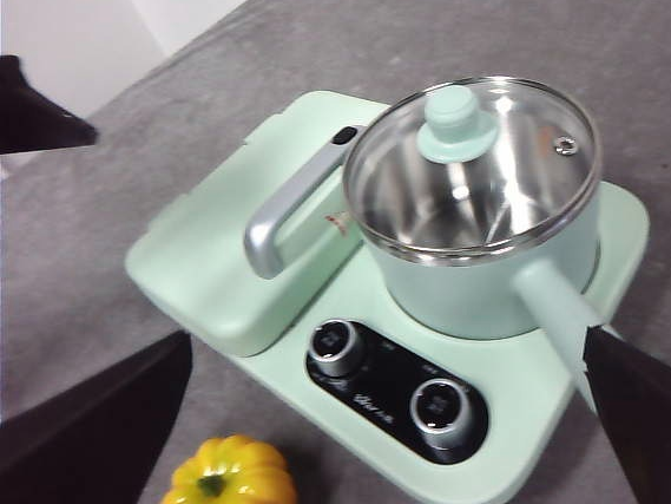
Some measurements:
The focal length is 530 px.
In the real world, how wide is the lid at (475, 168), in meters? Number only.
0.098
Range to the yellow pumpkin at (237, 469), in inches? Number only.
13.0
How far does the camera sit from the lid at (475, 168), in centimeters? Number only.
30.0
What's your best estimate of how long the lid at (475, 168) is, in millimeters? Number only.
146
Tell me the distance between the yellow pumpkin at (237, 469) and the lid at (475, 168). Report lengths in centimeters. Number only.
23.5
